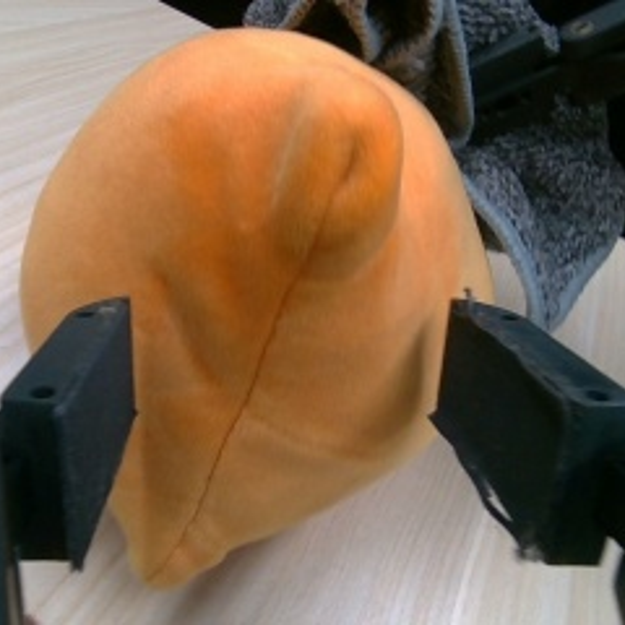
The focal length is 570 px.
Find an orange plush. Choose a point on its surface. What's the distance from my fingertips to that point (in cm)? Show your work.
Where the fingertips would meet: at (288, 349), depth ≈ 11.4 cm
Orange plush: at (253, 204), depth ≈ 9.6 cm
Ahead = object depth - fingertip depth = 9.6 - 11.4 = -1.8 cm
Right of the fingertips ≈ -0.7 cm
Down from the fingertips ≈ -2.6 cm
Total distance = sqrt(ahead^2 + right^2 + down^2) = sqrt((-1.8)^2 + (-0.7)^2 + (-2.6)^2) = 3.2 cm
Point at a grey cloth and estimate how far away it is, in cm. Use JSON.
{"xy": [545, 175], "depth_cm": 16.5}
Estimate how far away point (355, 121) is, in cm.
9.4
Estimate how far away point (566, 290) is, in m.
0.17
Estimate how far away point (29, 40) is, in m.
0.35
